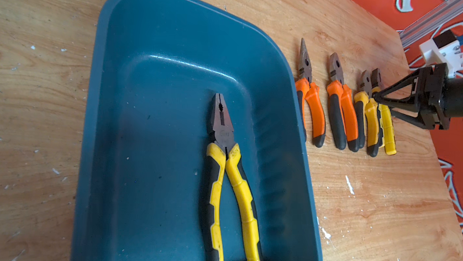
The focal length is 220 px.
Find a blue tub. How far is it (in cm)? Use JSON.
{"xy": [175, 51], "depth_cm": 21.8}
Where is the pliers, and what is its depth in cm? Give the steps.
Pixel: (308, 90)
Edge pixels: (300, 46), (317, 146)
Apparent span = √((317 - 300)² + (146 - 46)²) = 101 px
Real span ≈ 14.9 cm
Distance = focal length × real span / apparent span = 220 × 14.9 / 101 = 32.5 cm
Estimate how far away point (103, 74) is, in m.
0.132
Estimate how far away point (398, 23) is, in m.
0.634
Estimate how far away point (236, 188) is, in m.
0.215
